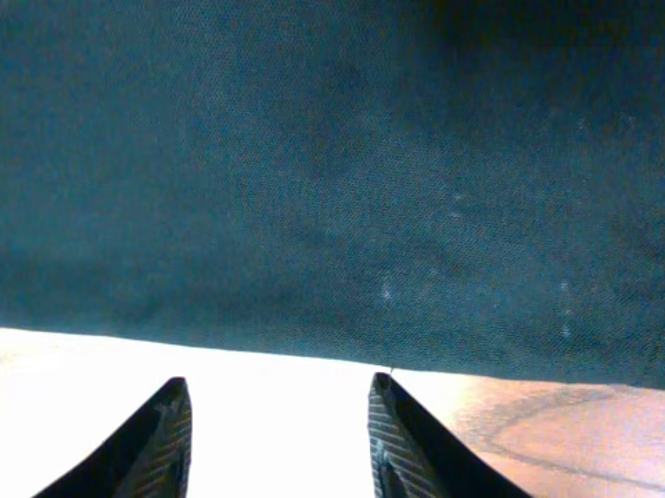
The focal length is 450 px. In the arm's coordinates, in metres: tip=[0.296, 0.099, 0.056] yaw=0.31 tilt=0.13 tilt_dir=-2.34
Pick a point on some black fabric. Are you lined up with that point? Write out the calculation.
Black fabric: at (396, 181)
Going straight down, the gripper lands at: (301, 253)
Error right in the picture ≈ 0.028 m
Error up in the picture ≈ 0.028 m
Picture right, in the arm's axes = (cos(yaw), sin(yaw)) = (cos(0.31), sin(0.31)) = (0.952, 0.305)
Picture up, in the arm's axes = (-sin(yaw), cos(yaw)) = (-0.305, 0.952)
Move = error right × picture right + error up × picture up = 0.028 × (0.952, 0.305) + 0.028 × (-0.305, 0.952) = (0.018, 0.035) m
New position = tip + move = (0.296, 0.099) + (0.018, 0.035) = (0.314, 0.134) m
Distance to move = √(0.018² + 0.035²) = 0.039 m
Lined up (within 0.02 m)? 0.039 ≥ 0.02, so no
